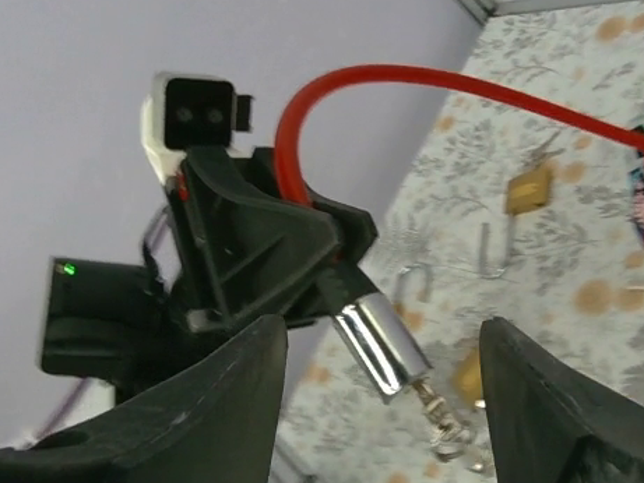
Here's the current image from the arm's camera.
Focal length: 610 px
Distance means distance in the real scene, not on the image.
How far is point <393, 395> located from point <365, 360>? 1.8cm
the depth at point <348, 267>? 25.5cm
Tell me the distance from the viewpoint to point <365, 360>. 24.1cm
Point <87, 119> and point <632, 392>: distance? 65.4cm
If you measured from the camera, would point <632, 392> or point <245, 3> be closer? point <632, 392>
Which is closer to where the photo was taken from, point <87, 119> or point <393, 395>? point <393, 395>
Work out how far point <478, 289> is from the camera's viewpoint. 69.9cm
